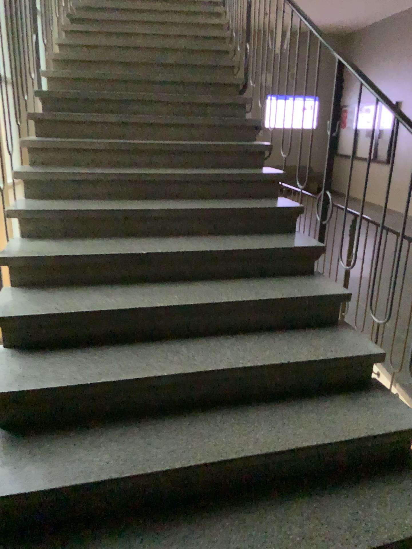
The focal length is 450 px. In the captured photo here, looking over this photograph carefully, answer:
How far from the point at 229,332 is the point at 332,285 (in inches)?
23.4

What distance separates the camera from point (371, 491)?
1592 mm

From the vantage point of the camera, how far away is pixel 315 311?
7.17 ft

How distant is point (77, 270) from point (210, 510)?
1.23 metres

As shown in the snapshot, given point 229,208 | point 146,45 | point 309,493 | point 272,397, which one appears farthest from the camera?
point 146,45

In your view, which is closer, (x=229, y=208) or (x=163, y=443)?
(x=163, y=443)

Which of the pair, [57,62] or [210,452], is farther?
[57,62]

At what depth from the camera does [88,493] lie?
148 cm

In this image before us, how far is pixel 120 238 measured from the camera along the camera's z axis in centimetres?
240

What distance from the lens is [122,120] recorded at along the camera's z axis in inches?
126

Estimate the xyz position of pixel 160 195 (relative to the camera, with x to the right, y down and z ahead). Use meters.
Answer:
(-0.26, -0.43, 2.68)

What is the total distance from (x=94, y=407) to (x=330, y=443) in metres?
0.88

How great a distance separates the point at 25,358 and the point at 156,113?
2.14 metres

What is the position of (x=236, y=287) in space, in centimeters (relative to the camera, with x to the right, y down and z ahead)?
(15, 9, 215)

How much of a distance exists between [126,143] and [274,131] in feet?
3.22

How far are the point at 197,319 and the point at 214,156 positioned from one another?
1.40 meters

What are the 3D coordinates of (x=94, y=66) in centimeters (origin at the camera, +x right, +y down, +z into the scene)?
(-91, -167, 374)

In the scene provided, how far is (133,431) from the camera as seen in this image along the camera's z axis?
1622 millimetres

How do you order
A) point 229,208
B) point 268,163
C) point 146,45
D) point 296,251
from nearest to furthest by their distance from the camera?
point 296,251
point 229,208
point 268,163
point 146,45

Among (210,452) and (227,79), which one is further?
(227,79)

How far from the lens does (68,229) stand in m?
2.38

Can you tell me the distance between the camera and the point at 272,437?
160 centimetres

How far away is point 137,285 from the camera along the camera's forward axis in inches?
84.7
